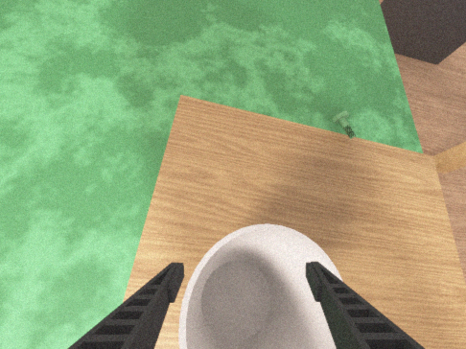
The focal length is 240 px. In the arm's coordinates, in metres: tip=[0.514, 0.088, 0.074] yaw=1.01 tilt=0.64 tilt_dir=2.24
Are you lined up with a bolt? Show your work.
Bolt: at (344, 124)
Where the gripper would land, going straight down: (212, 269)
Error right in the picture ≈ 0.152 m
Error up in the picture ≈ 0.160 m
Picture right, in the arm's axes = (cos(yaw), sin(yaw)) = (cos(1.01), sin(1.01)) = (0.532, 0.847)
Picture up, in the arm's axes = (-sin(yaw), cos(yaw)) = (-0.847, 0.532)
Move = error right × picture right + error up × picture up = 0.152 × (0.532, 0.847) + 0.160 × (-0.847, 0.532) = (-0.055, 0.214) m
New position = tip + move = (0.514, 0.088) + (-0.055, 0.214) = (0.459, 0.302) m
Distance to move = √((-0.055)² + 0.214²) = 0.221 m
Lined up (within 0.02 m)? 0.221 ≥ 0.02, so no
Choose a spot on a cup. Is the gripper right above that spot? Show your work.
Cup: at (255, 293)
Where the gripper would land, going straight down: (212, 269)
Error right in the picture ≈ 0.038 m
Error up in the picture ≈ -0.019 m
Picture right, in the arm's axes = (cos(yaw), sin(yaw)) = (cos(1.01), sin(1.01)) = (0.532, 0.847)
Picture up, in the arm's axes = (-sin(yaw), cos(yaw)) = (-0.847, 0.532)
Move = error right × picture right + error up × picture up = 0.038 × (0.532, 0.847) + (-0.019) × (-0.847, 0.532) = (0.036, 0.022) m
New position = tip + move = (0.514, 0.088) + (0.036, 0.022) = (0.550, 0.110) m
Distance to move = √(0.036² + 0.022²) = 0.042 m
Lined up (within 0.02 m)? 0.042 ≥ 0.02, so no
